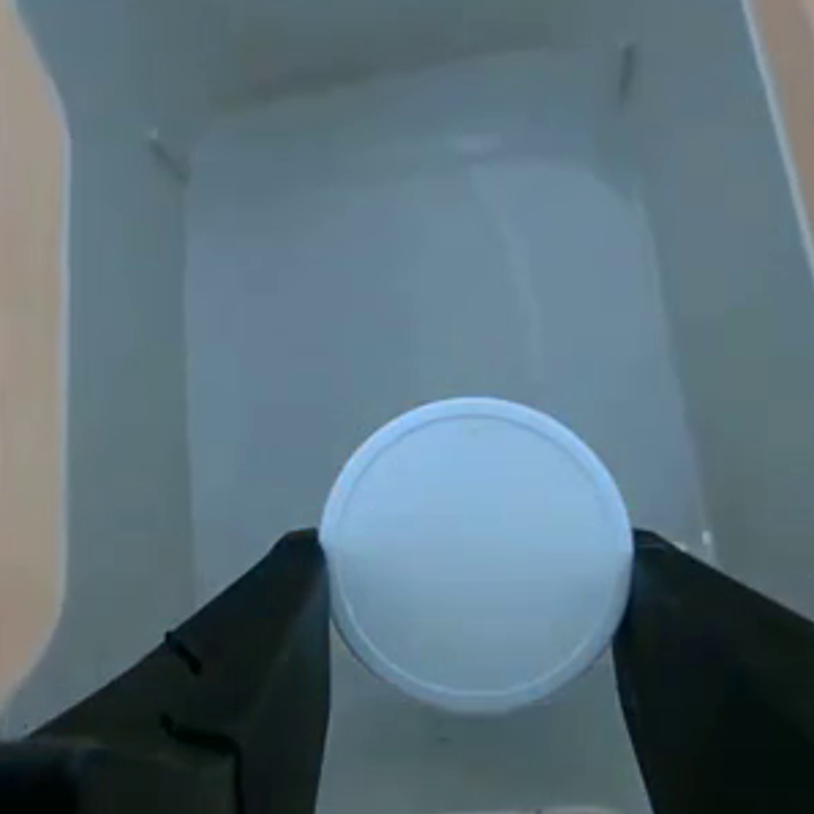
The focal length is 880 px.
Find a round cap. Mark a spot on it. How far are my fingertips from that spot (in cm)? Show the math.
Where the fingertips would meet: pixel (465, 565), depth ≈ 10.9 cm
Round cap: pixel (475, 518), depth ≈ 9.5 cm
Forward = object depth − fingertip depth = 9.5 − 10.9 = -1.4 cm
Right of the fingertips ≈ 0.0 cm
Down from the fingertips ≈ -0.7 cm
Straight-line distance = √(forward² + right² + down²) = √((-1.4)² + 0.0² + (-0.7)²) = 1.6 cm
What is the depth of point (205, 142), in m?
0.249
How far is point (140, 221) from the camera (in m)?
0.220
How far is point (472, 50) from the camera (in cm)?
24.0
